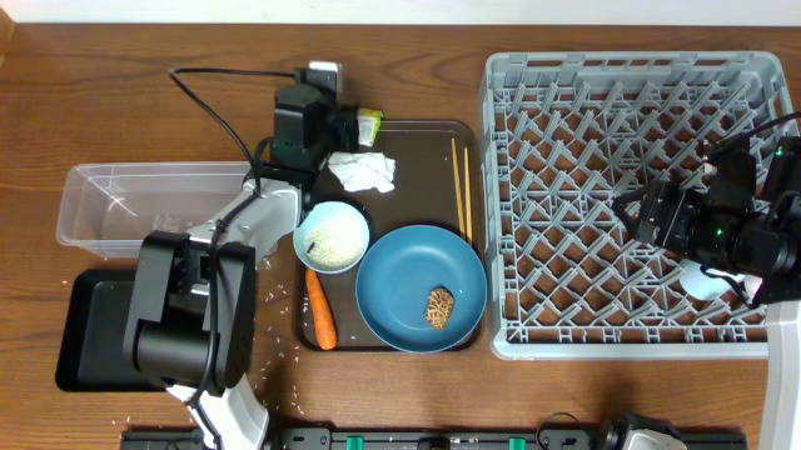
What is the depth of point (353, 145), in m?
0.825
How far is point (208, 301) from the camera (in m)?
0.478
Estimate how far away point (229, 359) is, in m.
0.479
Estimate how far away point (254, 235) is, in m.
0.554
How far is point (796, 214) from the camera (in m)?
0.465
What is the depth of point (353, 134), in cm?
81.3
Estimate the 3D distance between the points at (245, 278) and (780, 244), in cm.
42.3
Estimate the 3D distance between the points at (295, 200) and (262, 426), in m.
0.273
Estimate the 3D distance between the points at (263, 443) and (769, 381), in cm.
53.2
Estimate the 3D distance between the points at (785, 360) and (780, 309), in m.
0.038
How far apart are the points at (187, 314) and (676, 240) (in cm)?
47.5
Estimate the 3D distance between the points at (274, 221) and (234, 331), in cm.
16.2
